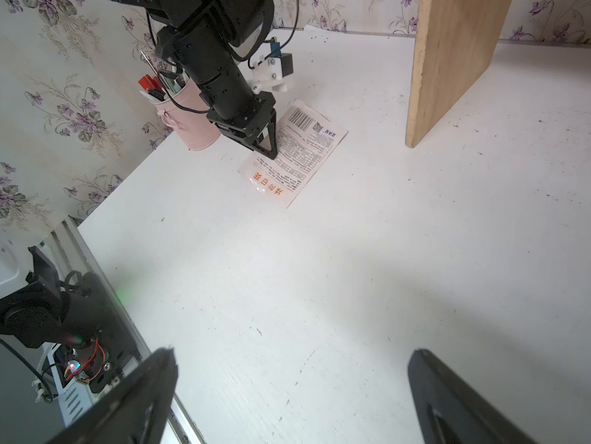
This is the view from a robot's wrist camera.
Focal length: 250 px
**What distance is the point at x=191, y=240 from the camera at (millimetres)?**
418 mm.

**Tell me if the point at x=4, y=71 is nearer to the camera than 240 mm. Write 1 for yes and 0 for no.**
0

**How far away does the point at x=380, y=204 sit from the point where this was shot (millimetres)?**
351 mm.

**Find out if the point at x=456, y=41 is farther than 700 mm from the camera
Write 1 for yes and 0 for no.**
0

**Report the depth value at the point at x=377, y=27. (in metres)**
0.592 m.

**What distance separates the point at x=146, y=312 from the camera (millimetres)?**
373 mm.

